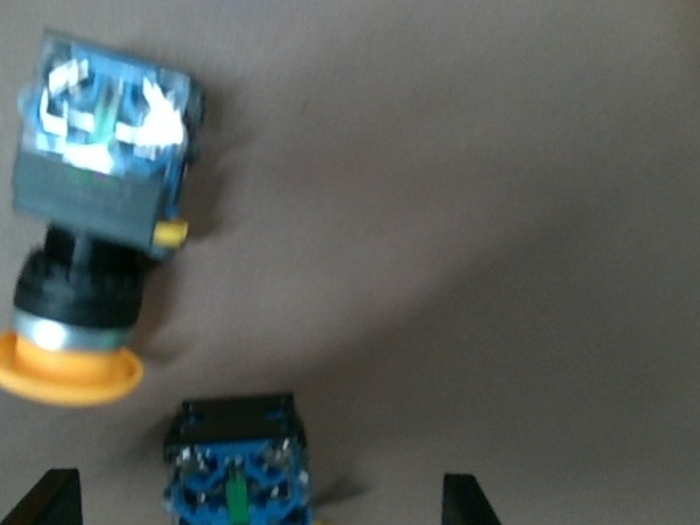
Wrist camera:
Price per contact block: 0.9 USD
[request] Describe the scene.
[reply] Two electrical-looking parts with blue housings lie on a plain grey-brown surface, and one of them has a wide yellow-orange cap. The other is partly cut off at the bottom of the photo. Two black gripper fingertips show at the bottom edge, and soft shadows fall across the surface.
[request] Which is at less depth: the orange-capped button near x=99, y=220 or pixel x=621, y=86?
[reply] the orange-capped button near x=99, y=220
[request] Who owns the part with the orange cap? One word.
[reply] Unknown
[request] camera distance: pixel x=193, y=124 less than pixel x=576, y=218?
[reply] yep
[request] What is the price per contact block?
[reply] 0.9 USD
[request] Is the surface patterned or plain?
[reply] Plain, with soft shadows
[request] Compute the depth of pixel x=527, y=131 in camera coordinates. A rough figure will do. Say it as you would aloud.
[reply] seventeen centimetres
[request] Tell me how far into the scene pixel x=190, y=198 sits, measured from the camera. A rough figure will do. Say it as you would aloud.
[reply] sixteen centimetres
